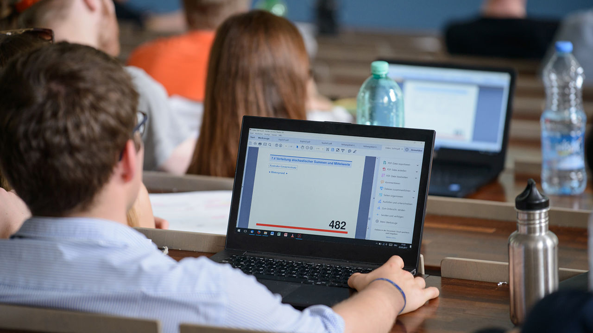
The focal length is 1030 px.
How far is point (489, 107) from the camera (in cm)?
250.5
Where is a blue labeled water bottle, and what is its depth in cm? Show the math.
Position in the image: (563, 124)
Edges: (563, 41), (563, 194)
Apparent size = 194 - 41 = 153 px
Physical size: about 36.5 cm
Distance = focal length * physical size / apparent size = 1030 * 36.5 / 153 = 245.7 cm
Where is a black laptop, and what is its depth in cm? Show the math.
Position in the image: (325, 203)
Edges: (213, 256), (430, 162)
Apparent size = sqrt((430 - 213)^2 + (256 - 162)^2) = 236 px
Physical size: about 39.3 cm
Distance = focal length * physical size / apparent size = 1030 * 39.3 / 236 = 171.5 cm
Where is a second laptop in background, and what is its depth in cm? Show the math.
Position in the image: (459, 120)
Edges: (436, 63), (484, 184)
Apparent size = sqrt((484 - 436)^2 + (184 - 63)^2) = 130 px
Physical size: about 31.8 cm
Distance = focal length * physical size / apparent size = 1030 * 31.8 / 130 = 252.0 cm
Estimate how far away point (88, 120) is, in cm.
138.6
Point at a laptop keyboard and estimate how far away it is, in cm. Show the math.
Position in the image: (294, 270)
Edges: (223, 262), (369, 271)
Apparent size = sqrt((369 - 223)^2 + (271 - 262)^2) = 146 px
Physical size: about 23.6 cm
Distance = focal length * physical size / apparent size = 1030 * 23.6 / 146 = 166.5 cm
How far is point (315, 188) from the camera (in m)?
1.726
